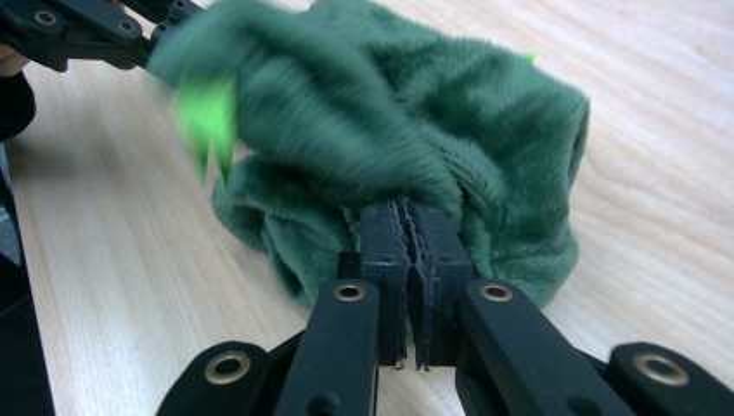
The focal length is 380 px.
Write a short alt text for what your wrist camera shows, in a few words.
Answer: Grippers handling a fuzzy green cloth
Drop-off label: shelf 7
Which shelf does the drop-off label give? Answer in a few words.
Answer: Shelf 7
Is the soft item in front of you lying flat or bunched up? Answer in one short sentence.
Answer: It is bunched up, with part of it lifted.
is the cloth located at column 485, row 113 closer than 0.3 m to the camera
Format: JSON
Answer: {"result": true}
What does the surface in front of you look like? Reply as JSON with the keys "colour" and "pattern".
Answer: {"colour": "light beige", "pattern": "wood grain"}
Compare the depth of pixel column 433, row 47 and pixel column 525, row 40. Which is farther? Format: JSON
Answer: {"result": "pixel column 525, row 40"}
